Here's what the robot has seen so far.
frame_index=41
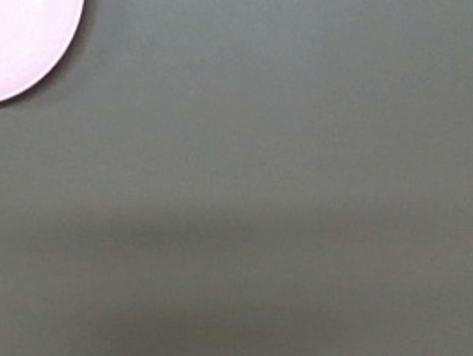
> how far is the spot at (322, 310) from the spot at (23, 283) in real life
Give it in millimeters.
265 mm
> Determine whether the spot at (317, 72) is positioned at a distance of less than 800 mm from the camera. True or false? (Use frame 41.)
True
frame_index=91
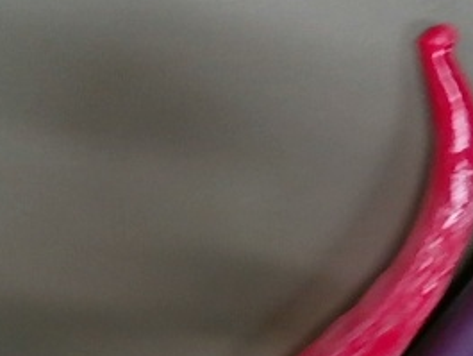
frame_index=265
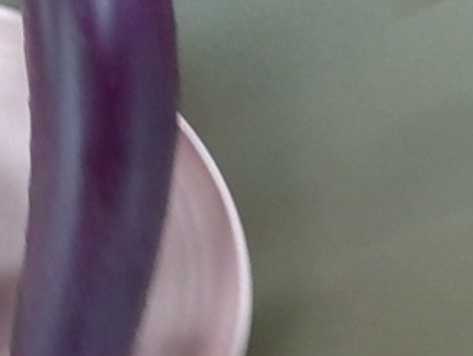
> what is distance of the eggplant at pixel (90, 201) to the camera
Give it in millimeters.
185 mm
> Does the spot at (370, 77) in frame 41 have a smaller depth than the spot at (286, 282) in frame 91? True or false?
False
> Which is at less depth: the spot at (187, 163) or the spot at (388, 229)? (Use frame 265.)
The spot at (187, 163)
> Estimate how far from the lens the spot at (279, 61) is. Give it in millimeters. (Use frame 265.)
254 mm
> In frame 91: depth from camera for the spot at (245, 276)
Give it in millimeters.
271 mm
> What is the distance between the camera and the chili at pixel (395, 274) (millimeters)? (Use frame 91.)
262 mm
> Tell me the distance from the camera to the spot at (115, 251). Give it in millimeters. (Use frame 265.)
193 mm
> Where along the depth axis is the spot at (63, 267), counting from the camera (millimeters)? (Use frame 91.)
260 mm
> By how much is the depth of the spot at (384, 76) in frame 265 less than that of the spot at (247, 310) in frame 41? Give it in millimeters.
346 mm
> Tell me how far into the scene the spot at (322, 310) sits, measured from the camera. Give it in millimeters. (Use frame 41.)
610 mm
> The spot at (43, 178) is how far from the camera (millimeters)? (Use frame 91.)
248 mm
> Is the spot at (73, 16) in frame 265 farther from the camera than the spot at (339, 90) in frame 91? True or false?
False
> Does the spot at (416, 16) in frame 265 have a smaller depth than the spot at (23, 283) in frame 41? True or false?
True
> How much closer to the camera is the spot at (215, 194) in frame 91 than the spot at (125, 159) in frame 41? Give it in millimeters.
324 mm
